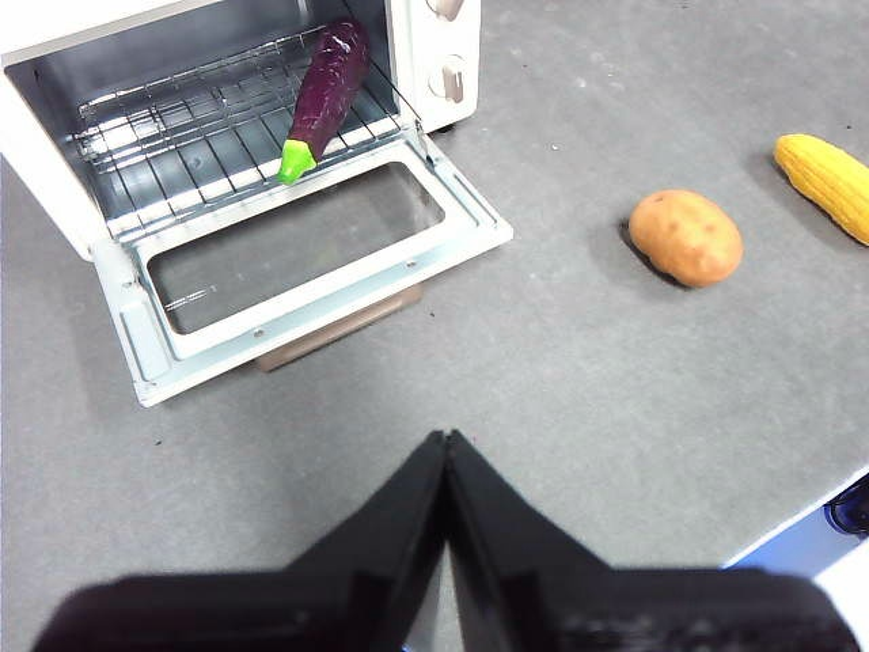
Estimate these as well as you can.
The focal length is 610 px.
Going by the hand-eye camera, the hand must shift toward the eggplant up.
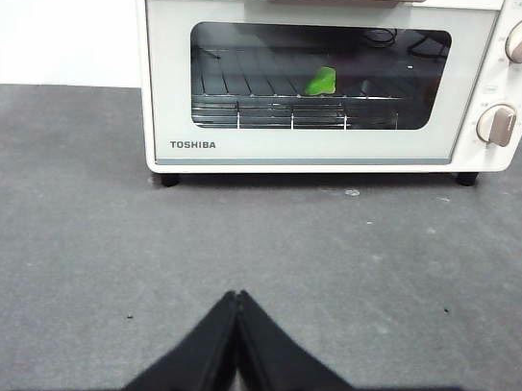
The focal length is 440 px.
Going by the hand-eye camera, the hand must shift toward the oven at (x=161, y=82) up.
